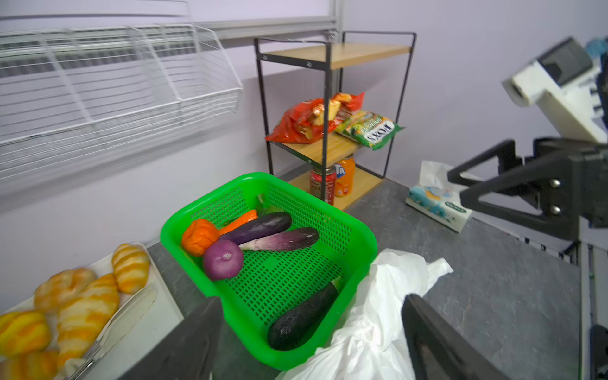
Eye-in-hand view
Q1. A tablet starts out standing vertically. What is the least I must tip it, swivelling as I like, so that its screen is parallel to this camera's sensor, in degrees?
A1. 37 degrees.

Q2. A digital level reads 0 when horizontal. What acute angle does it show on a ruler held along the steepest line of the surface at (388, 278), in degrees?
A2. 35 degrees.

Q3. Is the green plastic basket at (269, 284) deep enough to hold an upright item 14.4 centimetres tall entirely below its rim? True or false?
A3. False.

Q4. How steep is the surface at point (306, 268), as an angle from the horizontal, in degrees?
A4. 2 degrees.

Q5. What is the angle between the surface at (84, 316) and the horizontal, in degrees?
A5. 21 degrees.

